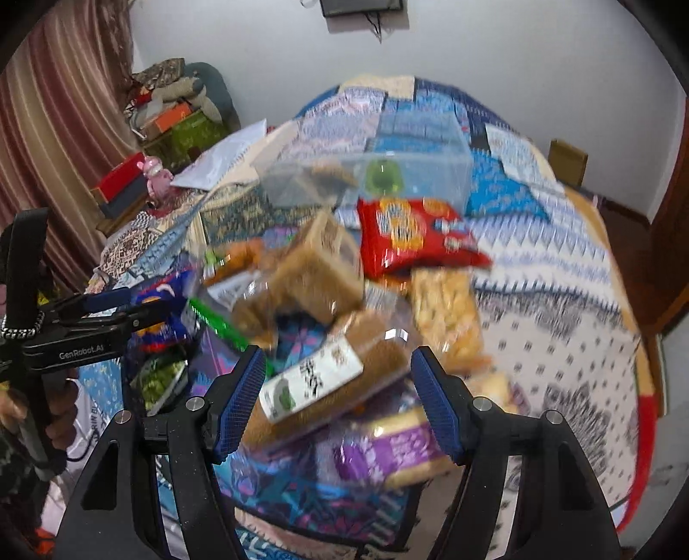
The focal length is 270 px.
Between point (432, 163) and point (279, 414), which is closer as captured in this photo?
point (279, 414)

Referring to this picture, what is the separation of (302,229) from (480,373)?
0.154 meters

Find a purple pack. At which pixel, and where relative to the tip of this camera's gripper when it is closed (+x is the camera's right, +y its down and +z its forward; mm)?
(388, 452), offset (26, 51, -11)

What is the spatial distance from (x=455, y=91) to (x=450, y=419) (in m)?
0.748

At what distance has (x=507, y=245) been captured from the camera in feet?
0.749

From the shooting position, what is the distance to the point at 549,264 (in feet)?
0.654

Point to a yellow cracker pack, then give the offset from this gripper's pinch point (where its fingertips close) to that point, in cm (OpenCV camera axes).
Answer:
(448, 315), offset (7.1, -1.8, 3.2)

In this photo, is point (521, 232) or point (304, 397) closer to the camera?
point (304, 397)

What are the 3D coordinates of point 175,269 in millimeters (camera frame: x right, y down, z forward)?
(-203, -21, 292)

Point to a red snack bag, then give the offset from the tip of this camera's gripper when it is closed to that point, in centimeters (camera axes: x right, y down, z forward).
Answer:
(414, 237), offset (6.3, -7.7, 8.5)

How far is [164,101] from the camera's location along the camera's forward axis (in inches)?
44.16

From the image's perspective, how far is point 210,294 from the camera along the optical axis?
6.84 inches

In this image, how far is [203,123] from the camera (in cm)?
126.1

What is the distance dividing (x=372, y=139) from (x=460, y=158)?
23.9cm

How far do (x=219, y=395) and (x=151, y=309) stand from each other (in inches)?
5.58

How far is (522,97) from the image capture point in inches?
33.13

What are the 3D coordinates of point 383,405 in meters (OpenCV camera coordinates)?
(0.029, 0.075, 0.155)

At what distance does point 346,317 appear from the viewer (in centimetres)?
17.5

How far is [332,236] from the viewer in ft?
0.607

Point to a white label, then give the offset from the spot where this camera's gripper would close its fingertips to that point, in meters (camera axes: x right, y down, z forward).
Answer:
(319, 384), offset (-0.010, 0.012, -0.004)

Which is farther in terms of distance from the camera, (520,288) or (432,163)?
(432,163)
